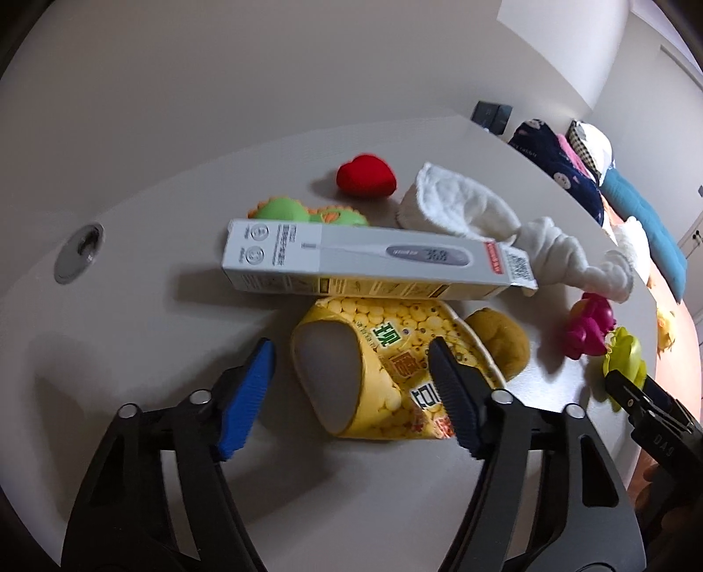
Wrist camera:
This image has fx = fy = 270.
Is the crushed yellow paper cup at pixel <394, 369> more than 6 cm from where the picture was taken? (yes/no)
yes
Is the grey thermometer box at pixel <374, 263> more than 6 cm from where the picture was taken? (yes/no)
yes
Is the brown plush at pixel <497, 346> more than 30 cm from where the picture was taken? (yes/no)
no
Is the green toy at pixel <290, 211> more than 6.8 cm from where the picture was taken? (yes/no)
yes
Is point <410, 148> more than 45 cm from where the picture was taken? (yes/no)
no
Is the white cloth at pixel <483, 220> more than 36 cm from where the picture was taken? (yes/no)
no
